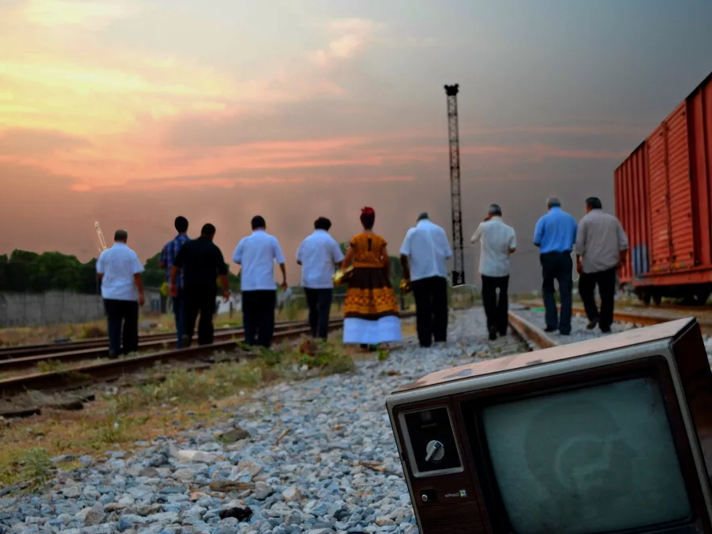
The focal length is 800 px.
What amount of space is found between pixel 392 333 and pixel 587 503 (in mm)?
9254

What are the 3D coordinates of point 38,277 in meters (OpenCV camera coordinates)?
(-14.73, 0.50, 37.82)

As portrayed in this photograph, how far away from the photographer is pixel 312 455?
4.75 m

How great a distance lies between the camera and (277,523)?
344cm

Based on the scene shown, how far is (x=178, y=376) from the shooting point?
8.40 metres

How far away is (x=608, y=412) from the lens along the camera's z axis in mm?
1989

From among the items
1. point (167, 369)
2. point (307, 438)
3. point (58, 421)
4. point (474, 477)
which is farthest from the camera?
point (167, 369)

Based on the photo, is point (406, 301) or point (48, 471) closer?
point (48, 471)

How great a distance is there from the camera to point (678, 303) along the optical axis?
2095 centimetres

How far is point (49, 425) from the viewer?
656cm

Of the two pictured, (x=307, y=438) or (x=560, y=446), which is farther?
(x=307, y=438)

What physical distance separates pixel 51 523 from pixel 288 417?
9.00 ft

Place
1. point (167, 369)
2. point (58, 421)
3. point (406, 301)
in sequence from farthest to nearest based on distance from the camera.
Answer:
point (406, 301) > point (167, 369) > point (58, 421)

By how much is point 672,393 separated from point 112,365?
8.98 metres

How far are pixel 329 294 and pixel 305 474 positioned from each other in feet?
27.1

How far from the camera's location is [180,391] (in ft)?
25.2

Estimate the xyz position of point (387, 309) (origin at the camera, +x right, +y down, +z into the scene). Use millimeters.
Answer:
(449, 594, 11302)

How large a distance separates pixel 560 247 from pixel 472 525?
9.58m

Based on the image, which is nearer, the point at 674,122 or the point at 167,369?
the point at 167,369

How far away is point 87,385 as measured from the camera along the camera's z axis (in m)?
8.79

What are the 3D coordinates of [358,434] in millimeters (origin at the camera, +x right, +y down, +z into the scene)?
(20, 1101, 5295)

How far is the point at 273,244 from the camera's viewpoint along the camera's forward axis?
475 inches

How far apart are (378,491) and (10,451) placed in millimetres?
2803
